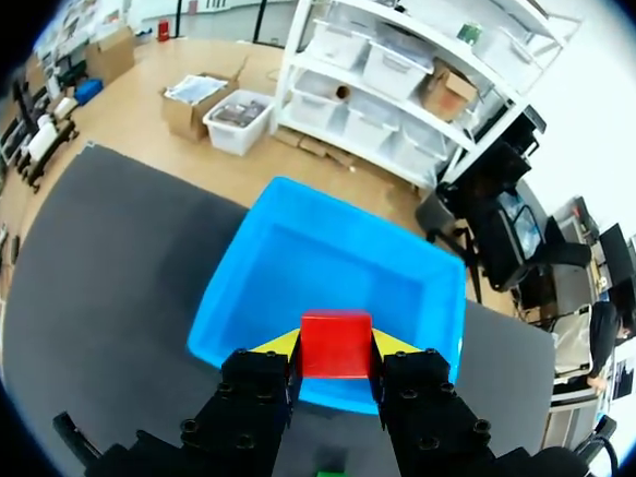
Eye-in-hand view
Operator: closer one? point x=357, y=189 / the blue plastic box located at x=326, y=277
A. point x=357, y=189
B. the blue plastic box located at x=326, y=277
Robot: B. the blue plastic box located at x=326, y=277
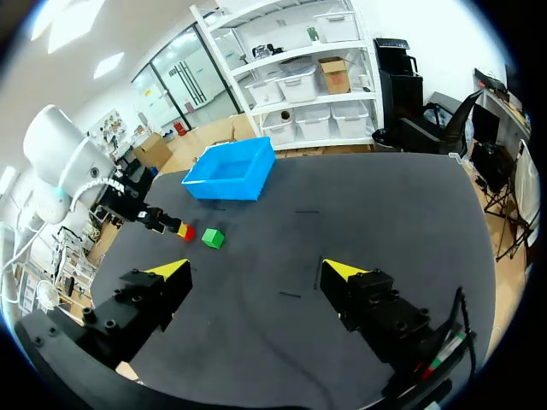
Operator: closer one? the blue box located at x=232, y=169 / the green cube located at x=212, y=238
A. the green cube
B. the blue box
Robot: A. the green cube
